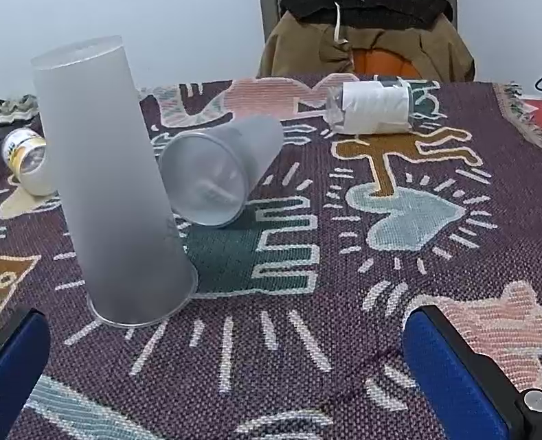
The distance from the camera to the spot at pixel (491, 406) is 69 mm.
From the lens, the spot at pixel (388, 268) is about 297 mm away.
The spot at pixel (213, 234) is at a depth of 362 mm.
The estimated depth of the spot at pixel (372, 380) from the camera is 228 mm.
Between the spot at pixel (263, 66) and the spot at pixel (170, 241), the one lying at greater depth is the spot at pixel (263, 66).
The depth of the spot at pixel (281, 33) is 1102 mm.
